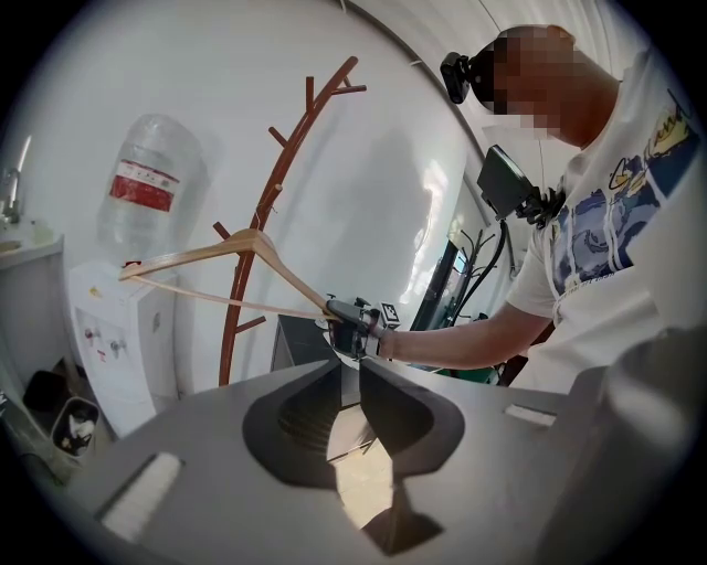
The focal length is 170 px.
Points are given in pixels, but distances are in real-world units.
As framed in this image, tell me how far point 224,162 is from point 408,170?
0.96 meters

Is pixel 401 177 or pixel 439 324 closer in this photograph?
pixel 401 177

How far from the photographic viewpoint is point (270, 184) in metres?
0.33

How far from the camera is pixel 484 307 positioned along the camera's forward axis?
290.7 cm

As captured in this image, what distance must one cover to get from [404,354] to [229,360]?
0.48 metres

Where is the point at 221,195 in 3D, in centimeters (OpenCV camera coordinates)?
(-49.2, -31.4, 48.5)

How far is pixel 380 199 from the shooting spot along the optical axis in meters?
0.85

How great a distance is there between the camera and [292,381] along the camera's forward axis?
0.07 m

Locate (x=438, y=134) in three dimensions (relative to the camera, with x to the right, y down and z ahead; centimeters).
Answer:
(64.5, -112.5, 95.6)

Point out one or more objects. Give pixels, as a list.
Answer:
- hanger [249, 241]

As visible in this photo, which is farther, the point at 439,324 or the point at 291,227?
the point at 439,324

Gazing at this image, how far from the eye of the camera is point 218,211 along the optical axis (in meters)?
0.49

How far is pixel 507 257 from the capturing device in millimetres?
3099

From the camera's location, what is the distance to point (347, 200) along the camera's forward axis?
29.92 inches

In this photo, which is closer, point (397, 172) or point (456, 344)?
point (456, 344)

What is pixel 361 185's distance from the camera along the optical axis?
2.543ft

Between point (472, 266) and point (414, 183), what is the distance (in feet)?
2.55

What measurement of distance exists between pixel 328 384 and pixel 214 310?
0.74m
